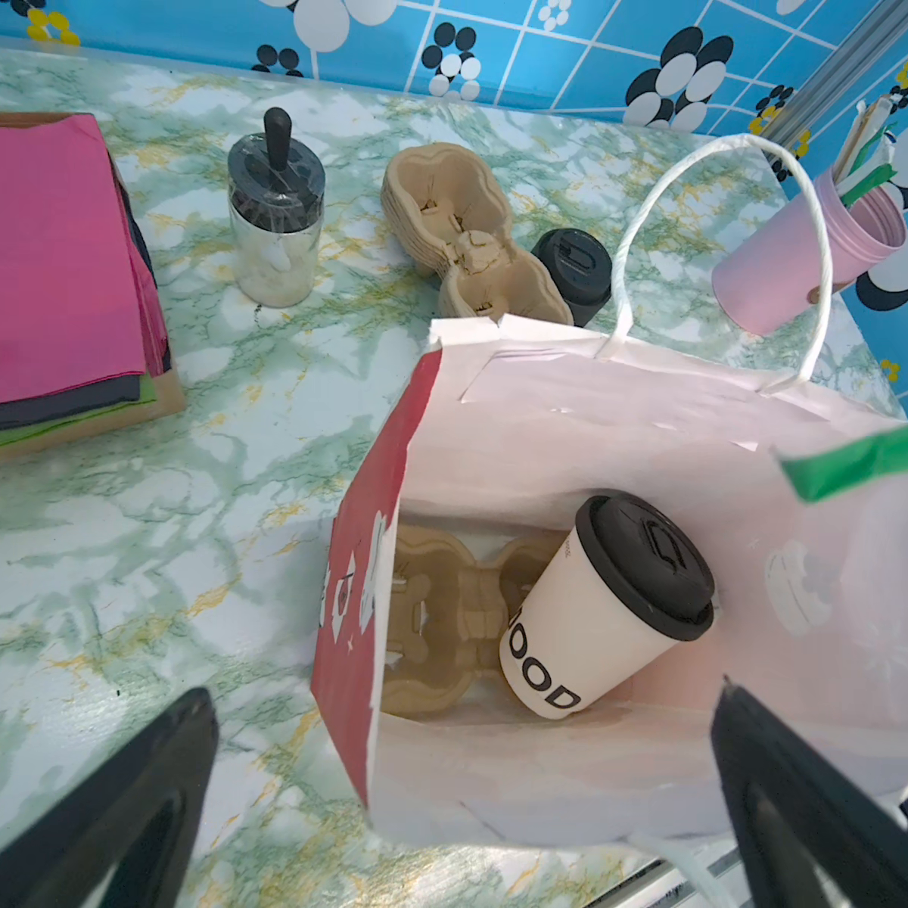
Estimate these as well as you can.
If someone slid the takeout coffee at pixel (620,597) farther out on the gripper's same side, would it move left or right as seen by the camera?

Right

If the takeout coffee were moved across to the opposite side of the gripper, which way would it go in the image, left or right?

Left

